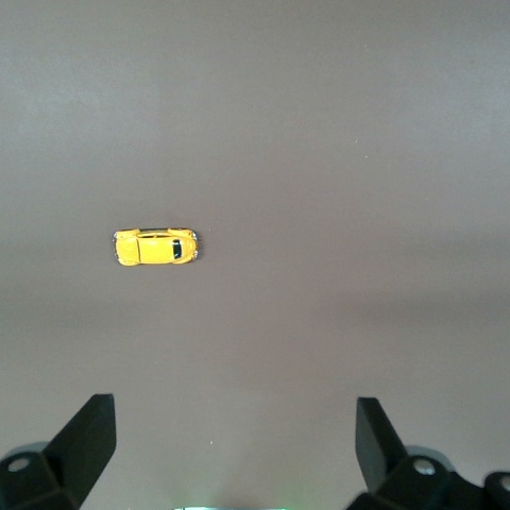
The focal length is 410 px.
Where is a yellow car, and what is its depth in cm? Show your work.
Pixel: (149, 244)
Endpoints: (115, 247), (197, 244)
Size in the image = sqrt((197 - 115)^2 + (247 - 244)^2) = 82 px
Actual size: about 10.5 cm
Distance = focal length * actual size / size in the image = 410 * 10.5 / 82 = 52.5 cm
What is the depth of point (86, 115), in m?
0.514
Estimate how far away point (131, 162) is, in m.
0.528
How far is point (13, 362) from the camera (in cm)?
60.2
